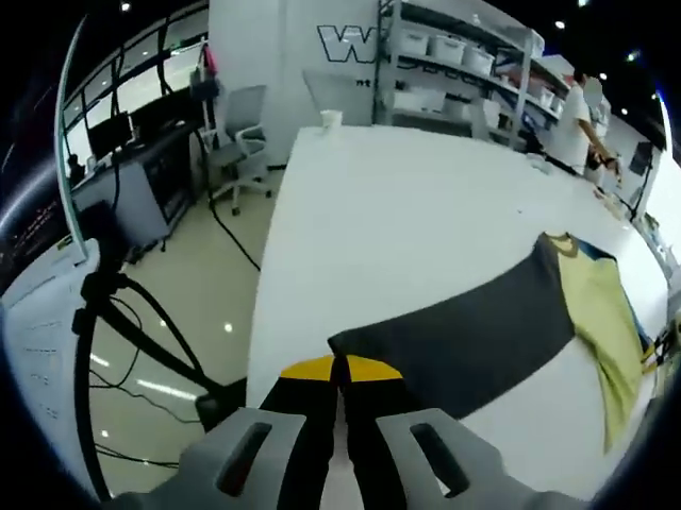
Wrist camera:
The camera sees the spot at pixel (497, 387) at a depth of 143 mm.
The camera is separated from the spot at pixel (478, 274) by 252 mm.
The actual distance between the spot at pixel (226, 172) and the spot at pixel (283, 109) is close to 863 mm.
